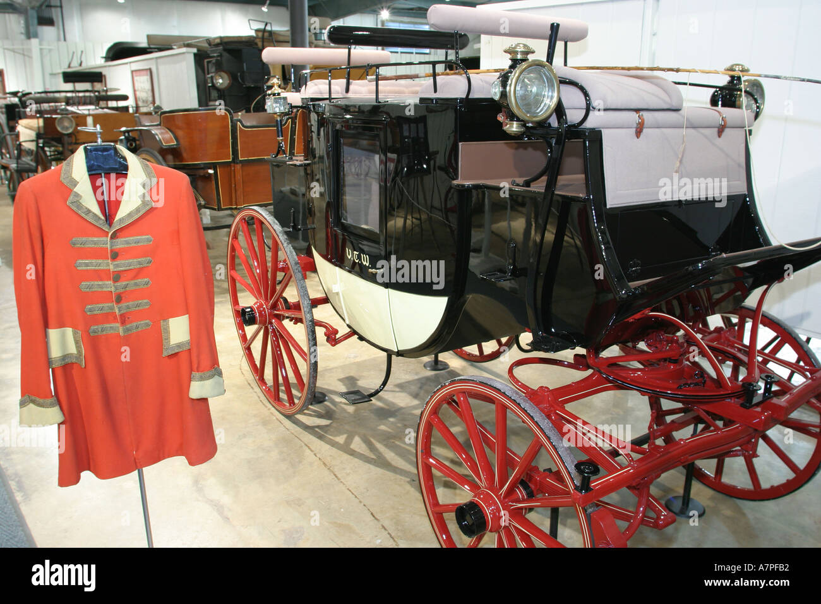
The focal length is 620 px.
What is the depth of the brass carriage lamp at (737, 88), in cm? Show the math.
Opposite edges: (713, 91), (763, 107)
Actual size ≈ 20.2 cm
Size in the image = √((763 - 713)² + (107 - 91)²) = 52 px
Distance from the camera = focal length · actual size / size in the image = 620 · 20.2 / 52 = 240.8 cm
